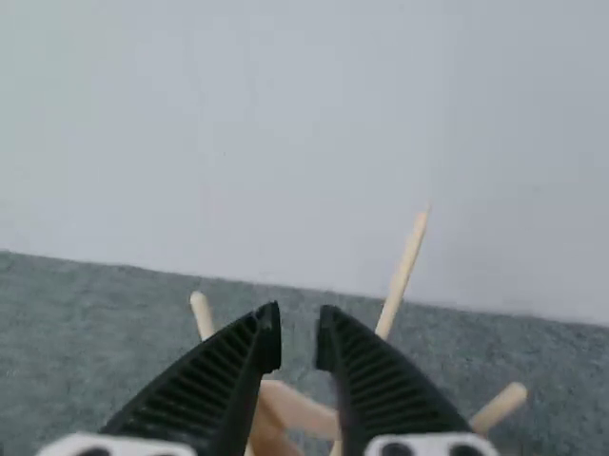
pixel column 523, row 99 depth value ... 28.5 centimeters
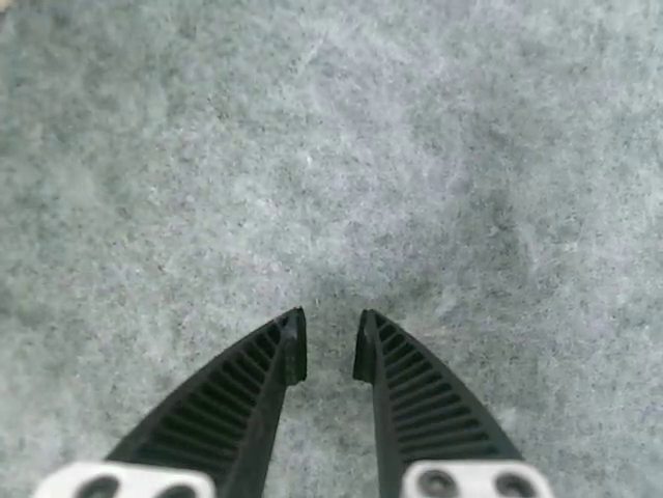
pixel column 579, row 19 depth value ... 17.1 centimeters
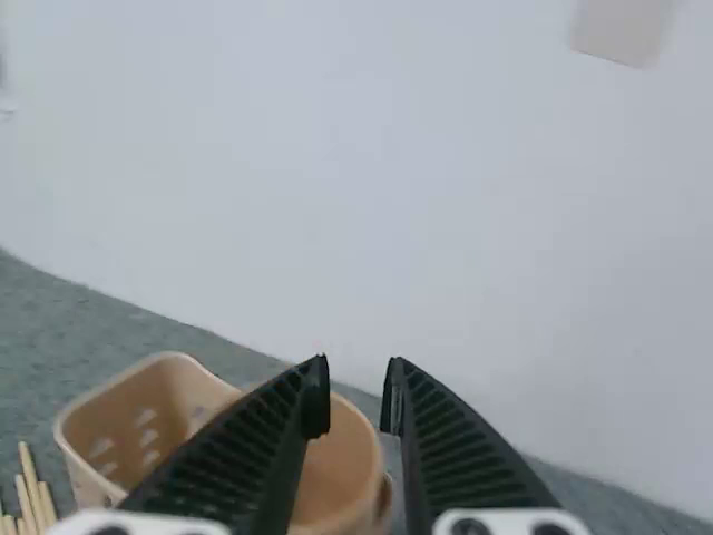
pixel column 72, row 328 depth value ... 48.8 centimeters
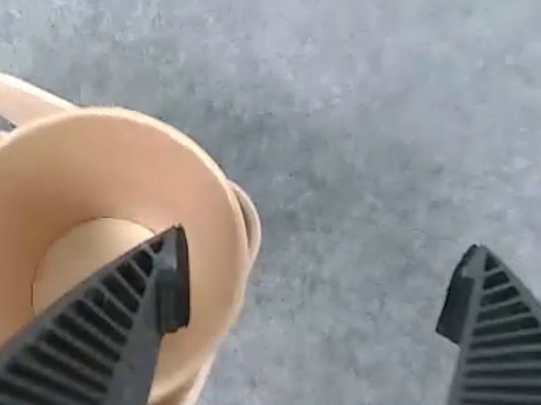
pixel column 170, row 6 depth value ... 37.4 centimeters
